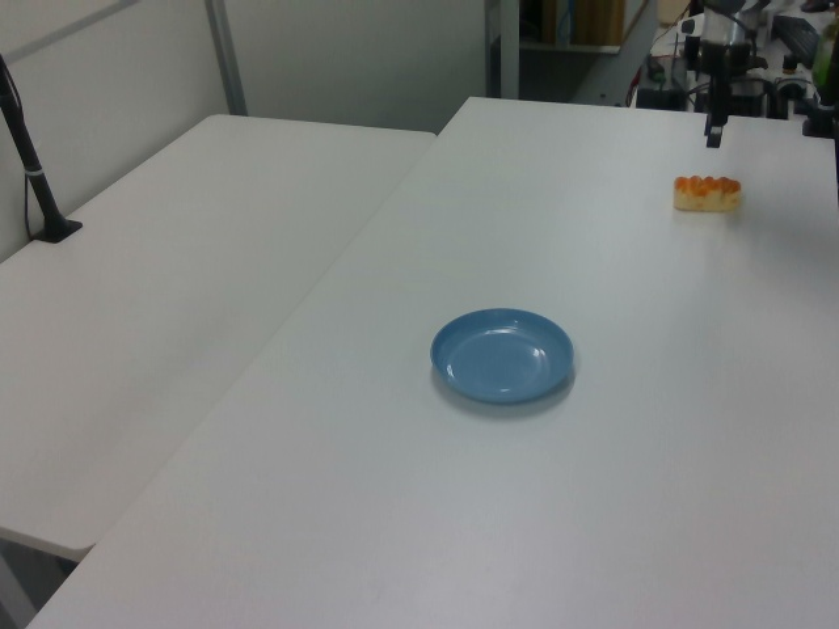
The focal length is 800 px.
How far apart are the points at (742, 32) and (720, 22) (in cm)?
3.8
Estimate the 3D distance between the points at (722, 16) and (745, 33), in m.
0.045
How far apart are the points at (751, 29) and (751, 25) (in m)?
0.006
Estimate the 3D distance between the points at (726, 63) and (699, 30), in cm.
7.2
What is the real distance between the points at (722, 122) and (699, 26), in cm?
16.3
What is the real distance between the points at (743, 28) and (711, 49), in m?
0.057
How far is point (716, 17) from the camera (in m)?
1.266
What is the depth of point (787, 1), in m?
1.174
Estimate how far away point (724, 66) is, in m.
1.291
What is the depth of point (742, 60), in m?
1.290
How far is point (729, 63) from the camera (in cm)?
128.8
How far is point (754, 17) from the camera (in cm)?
125.7
